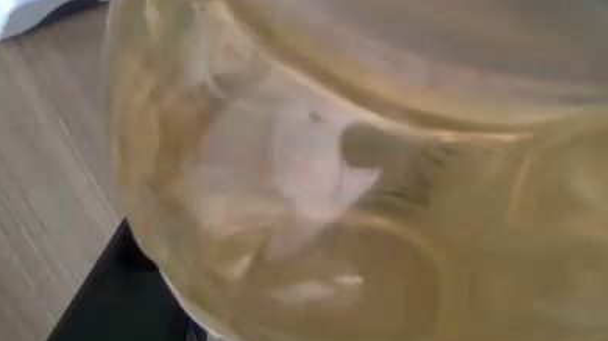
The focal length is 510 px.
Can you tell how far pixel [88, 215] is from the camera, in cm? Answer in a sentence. From the look of it, pixel [88, 215] is 35.6 cm from the camera.
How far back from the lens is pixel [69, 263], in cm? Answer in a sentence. From the look of it, pixel [69, 263] is 34.3 cm from the camera.
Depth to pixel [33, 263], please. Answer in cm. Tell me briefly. The z-distance from the camera to pixel [33, 263] is 33.0 cm.
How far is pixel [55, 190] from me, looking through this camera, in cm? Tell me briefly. The distance from the camera to pixel [55, 190] is 34.6 cm.
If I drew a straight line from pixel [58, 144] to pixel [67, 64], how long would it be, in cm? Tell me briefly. The Euclidean distance from pixel [58, 144] to pixel [67, 64] measures 6.1 cm.
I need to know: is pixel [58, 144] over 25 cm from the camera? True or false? true
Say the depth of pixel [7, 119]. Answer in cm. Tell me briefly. The depth of pixel [7, 119] is 33.6 cm.
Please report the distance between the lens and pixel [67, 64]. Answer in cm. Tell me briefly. The distance from the camera to pixel [67, 64] is 36.7 cm.
